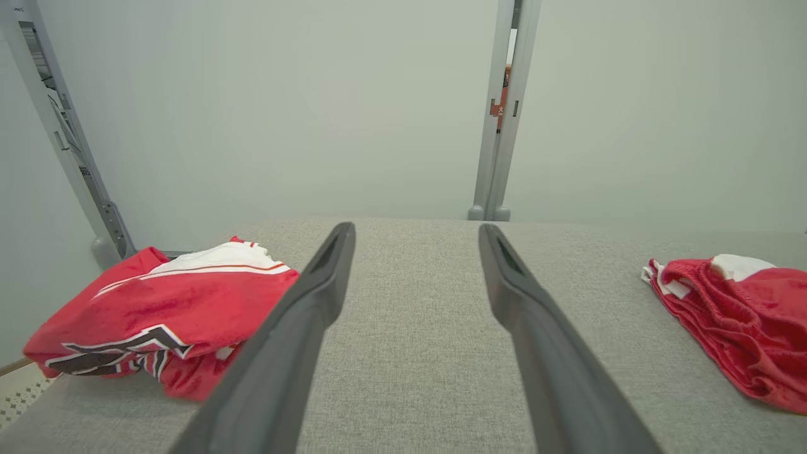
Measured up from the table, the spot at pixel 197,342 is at six centimetres.
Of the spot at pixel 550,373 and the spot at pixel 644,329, the spot at pixel 644,329 is lower.
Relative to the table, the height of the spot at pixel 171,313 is six centimetres.
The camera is twenty-one centimetres above the table.
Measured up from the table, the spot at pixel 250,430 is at fifteen centimetres.
